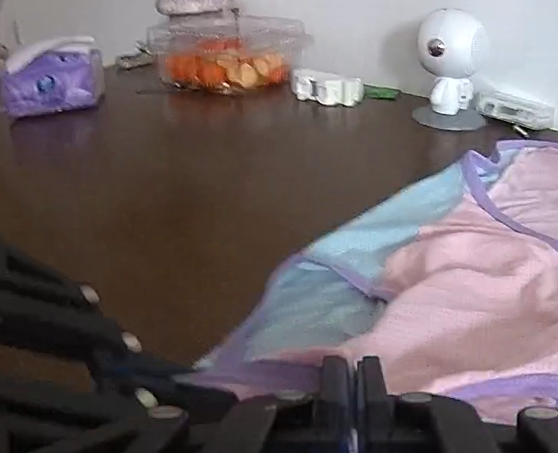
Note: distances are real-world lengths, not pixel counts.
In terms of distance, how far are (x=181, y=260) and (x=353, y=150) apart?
0.240 metres

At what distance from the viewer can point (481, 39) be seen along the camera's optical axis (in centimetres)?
58.3

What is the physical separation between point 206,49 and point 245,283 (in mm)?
525

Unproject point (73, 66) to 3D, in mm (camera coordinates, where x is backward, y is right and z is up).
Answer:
(-741, -287, 218)

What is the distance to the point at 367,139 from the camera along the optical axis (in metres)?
0.599

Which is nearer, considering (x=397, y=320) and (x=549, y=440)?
(x=549, y=440)

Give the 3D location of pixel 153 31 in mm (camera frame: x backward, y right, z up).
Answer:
(-834, -196, 295)

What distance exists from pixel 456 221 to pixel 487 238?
1.47 inches

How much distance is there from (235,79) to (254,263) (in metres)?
0.444

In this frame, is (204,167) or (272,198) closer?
(272,198)

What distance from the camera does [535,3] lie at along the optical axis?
58.6 cm

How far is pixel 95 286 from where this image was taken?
0.382 meters

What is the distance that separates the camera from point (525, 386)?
0.805 feet

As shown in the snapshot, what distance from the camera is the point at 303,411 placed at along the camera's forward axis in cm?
10.3

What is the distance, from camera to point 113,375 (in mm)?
196

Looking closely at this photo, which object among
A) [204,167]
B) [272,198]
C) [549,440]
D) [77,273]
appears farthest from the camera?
[204,167]

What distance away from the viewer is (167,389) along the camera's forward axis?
0.201 meters

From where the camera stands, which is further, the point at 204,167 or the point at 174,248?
the point at 204,167

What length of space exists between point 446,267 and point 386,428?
26.5 cm

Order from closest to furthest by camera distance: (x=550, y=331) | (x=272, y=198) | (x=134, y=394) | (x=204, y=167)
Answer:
(x=134, y=394)
(x=550, y=331)
(x=272, y=198)
(x=204, y=167)

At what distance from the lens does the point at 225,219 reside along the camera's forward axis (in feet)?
1.495

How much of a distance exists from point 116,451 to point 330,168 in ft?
1.536

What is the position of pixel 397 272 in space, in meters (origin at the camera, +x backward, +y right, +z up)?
(-0.352, 0.073, -0.029)
